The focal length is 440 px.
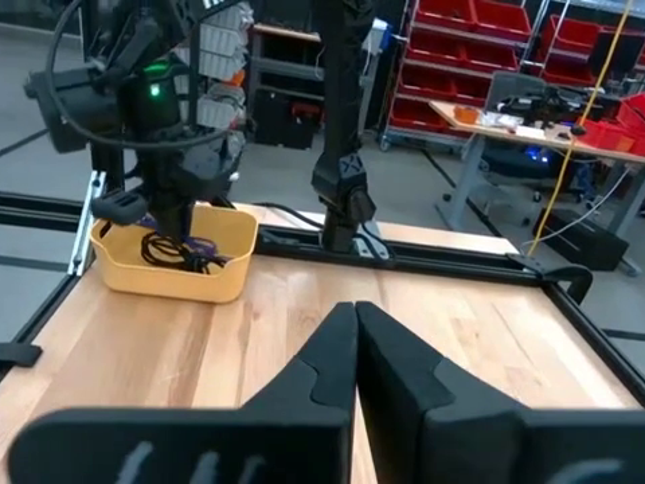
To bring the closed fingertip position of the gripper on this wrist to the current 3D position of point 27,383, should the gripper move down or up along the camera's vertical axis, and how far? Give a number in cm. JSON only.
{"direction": "down", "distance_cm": 11.6}

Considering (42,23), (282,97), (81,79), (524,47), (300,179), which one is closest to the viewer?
(81,79)

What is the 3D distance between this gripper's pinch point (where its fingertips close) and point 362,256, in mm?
590

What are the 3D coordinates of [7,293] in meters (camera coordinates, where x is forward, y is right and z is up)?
(1.616, -1.208, -0.198)

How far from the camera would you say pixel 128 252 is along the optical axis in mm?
584

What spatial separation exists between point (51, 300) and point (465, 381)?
1.835ft

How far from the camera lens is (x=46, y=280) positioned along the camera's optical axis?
1.723m

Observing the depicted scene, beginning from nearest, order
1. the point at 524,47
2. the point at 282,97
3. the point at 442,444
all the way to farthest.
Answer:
the point at 442,444 < the point at 282,97 < the point at 524,47

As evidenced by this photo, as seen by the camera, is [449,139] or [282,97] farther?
[449,139]

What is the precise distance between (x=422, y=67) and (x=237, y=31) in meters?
2.108

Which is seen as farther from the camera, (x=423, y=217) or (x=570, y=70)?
(x=570, y=70)

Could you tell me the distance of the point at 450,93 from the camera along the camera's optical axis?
155.22 inches

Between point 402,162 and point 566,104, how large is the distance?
1.571 m

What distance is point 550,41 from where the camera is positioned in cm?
389.8

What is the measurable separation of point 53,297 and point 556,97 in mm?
2724

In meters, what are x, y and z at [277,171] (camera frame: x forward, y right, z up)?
(3.173, -0.331, 0.514)

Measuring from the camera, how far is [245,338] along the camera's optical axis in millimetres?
509

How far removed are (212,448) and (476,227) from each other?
10.042ft

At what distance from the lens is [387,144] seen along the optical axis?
13.739ft

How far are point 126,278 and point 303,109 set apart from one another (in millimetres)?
3282

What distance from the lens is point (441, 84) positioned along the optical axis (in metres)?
3.960

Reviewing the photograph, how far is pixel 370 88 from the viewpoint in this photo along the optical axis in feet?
12.879

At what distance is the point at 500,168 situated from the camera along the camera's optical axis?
3.023 m

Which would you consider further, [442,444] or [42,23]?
[42,23]

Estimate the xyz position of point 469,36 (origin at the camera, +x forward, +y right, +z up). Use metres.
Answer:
(3.749, 1.255, 1.752)

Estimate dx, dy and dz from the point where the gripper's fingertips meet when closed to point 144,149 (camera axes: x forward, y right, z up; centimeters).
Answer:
(31.3, -18.3, 11.0)

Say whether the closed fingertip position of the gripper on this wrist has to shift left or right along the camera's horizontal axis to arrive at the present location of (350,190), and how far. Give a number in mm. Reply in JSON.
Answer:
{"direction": "right", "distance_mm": 32}
